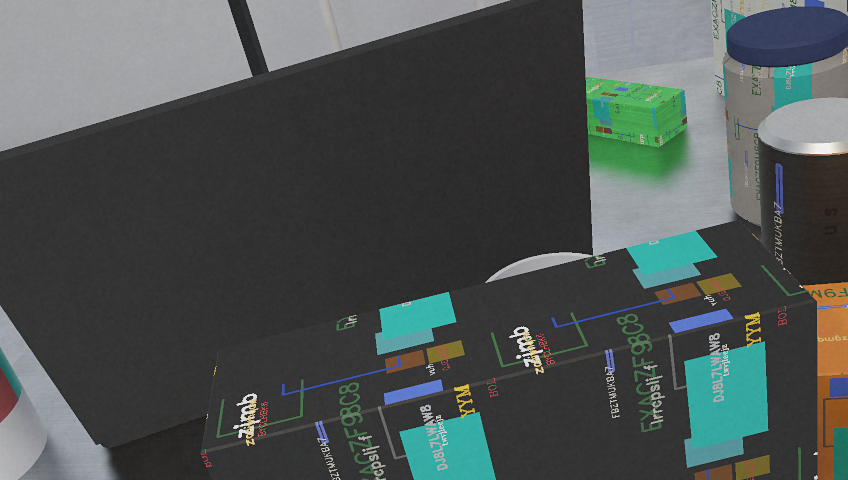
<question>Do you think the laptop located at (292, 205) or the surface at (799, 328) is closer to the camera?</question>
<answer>surface at (799, 328)</answer>
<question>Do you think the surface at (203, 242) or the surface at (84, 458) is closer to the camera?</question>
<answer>surface at (203, 242)</answer>
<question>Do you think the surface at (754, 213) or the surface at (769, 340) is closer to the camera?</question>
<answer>surface at (769, 340)</answer>
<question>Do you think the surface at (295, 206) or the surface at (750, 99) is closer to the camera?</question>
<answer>surface at (295, 206)</answer>
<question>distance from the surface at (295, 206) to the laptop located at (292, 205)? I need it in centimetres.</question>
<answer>0.2</answer>
